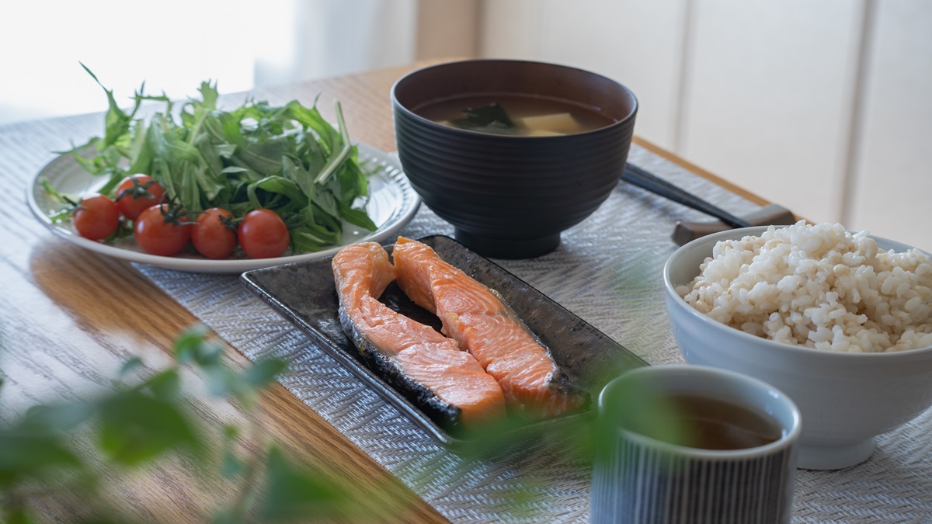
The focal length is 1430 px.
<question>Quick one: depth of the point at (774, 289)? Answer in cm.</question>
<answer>58.8</answer>
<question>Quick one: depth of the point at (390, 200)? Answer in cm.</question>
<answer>83.3</answer>
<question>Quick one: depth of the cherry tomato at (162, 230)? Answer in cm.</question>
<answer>74.7</answer>
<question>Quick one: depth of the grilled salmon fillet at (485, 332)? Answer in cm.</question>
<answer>64.7</answer>
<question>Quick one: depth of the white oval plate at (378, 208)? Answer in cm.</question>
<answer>82.8</answer>
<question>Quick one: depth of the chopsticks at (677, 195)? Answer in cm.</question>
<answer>83.5</answer>
